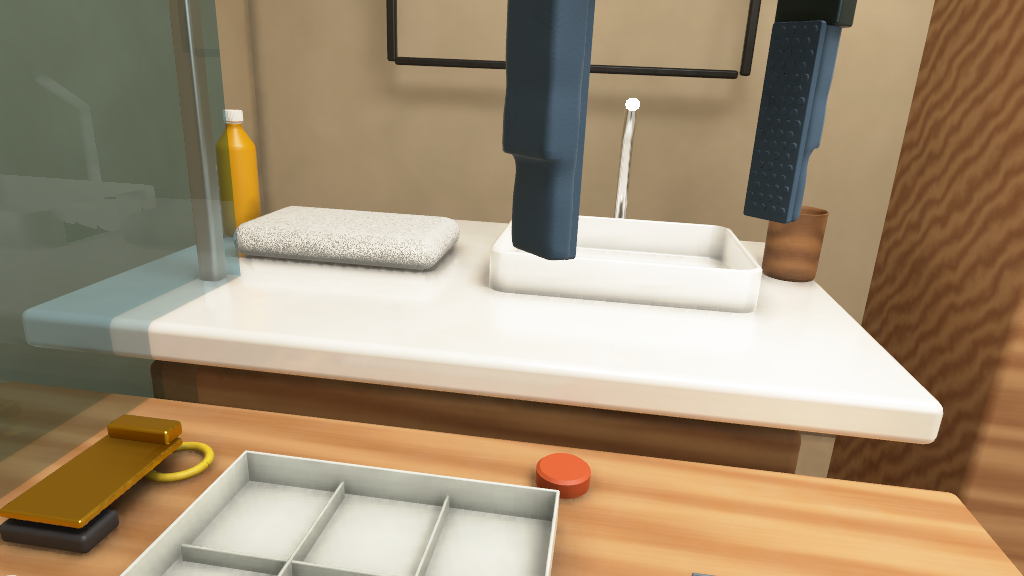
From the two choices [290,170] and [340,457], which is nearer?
[340,457]

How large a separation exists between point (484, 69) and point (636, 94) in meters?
0.513

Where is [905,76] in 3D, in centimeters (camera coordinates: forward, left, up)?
(196.5, -121.1, 65.1)

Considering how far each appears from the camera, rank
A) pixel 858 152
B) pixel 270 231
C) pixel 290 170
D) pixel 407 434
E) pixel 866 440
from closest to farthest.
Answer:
pixel 407 434, pixel 270 231, pixel 866 440, pixel 858 152, pixel 290 170

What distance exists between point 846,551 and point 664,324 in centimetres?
33.3

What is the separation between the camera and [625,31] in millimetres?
2045

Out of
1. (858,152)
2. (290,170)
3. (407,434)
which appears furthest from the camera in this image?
(290,170)

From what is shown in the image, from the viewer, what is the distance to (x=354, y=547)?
1.750 ft

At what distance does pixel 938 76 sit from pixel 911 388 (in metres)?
0.671

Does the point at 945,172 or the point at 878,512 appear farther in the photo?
the point at 945,172

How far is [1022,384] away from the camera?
83.9 cm

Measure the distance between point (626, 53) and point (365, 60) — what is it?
2.902 ft

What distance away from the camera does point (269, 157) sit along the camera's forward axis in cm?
235.4

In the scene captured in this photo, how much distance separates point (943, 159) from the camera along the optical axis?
1.025 m

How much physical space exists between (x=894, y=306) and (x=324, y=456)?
1.018 m

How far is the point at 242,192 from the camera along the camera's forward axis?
3.666ft

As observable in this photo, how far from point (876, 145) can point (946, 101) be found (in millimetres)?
1115

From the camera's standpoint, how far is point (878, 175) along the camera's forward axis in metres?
2.061

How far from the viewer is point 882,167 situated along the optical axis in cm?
205.2

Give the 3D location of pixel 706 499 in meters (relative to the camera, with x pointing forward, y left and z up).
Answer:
(0.621, -0.189, -0.206)

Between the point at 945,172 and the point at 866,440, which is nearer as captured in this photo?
the point at 945,172

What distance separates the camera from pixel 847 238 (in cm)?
213.4

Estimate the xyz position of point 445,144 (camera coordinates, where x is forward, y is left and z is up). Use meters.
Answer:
(2.241, 0.234, 0.504)
